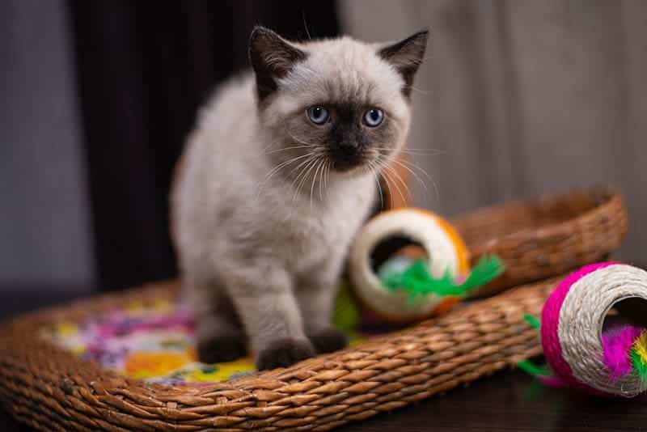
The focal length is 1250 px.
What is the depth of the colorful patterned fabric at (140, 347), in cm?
70.9
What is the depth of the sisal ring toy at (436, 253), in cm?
66.8
